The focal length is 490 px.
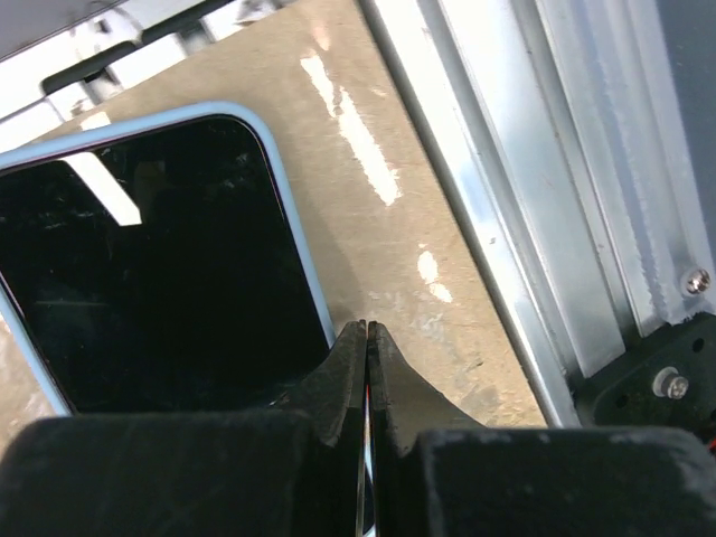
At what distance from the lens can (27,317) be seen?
0.410 feet

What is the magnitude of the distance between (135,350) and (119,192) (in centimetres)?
4.3

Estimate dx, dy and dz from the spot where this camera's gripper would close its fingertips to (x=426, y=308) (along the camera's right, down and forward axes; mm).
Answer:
(21, -15, 19)

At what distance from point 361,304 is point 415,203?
0.037 meters

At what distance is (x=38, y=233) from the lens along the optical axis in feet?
0.398

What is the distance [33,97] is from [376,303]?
4.53 inches

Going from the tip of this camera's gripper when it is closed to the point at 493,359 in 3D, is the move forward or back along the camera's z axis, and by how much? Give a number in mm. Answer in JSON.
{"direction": "forward", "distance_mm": 32}

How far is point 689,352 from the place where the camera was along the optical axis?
0.197m

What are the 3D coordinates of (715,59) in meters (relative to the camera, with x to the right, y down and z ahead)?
(0.127, -0.074, 0.168)

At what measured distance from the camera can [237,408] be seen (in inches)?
5.71

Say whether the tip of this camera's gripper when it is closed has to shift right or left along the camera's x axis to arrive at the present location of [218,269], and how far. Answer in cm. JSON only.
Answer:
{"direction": "left", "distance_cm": 4.0}

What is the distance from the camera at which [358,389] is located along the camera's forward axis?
93 mm

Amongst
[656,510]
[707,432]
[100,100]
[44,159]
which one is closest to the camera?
[656,510]

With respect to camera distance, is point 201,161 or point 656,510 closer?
point 656,510

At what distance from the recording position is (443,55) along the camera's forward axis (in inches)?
5.65

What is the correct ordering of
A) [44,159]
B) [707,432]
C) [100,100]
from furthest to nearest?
[707,432] > [100,100] > [44,159]

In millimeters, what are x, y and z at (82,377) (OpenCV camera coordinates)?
(-75, 30, 132)

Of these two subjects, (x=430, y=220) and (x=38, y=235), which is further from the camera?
(x=430, y=220)

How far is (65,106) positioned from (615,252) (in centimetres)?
18.7

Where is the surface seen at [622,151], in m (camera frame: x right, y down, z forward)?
(0.093, -0.041, 0.167)

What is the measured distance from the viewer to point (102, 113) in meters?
0.126

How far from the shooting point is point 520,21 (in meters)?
0.147

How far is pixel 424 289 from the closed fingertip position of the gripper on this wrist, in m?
0.034

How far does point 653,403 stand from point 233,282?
0.583 ft

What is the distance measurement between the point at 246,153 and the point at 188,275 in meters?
0.036

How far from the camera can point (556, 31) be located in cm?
15.1

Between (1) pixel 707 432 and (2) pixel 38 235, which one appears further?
(1) pixel 707 432
